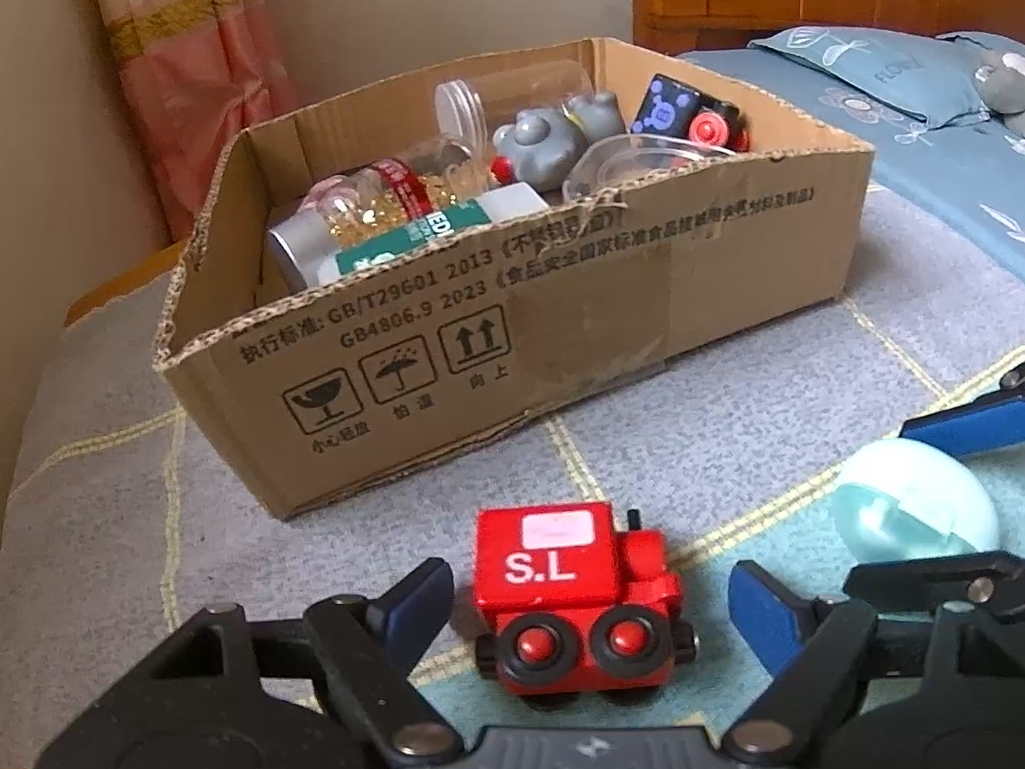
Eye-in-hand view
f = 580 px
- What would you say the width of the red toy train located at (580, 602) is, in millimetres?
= 49
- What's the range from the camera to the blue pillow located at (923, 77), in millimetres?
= 741
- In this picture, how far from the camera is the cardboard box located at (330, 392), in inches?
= 5.9
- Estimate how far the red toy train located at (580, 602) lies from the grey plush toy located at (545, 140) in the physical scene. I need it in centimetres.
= 20.9
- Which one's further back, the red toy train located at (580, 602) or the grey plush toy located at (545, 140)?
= grey plush toy
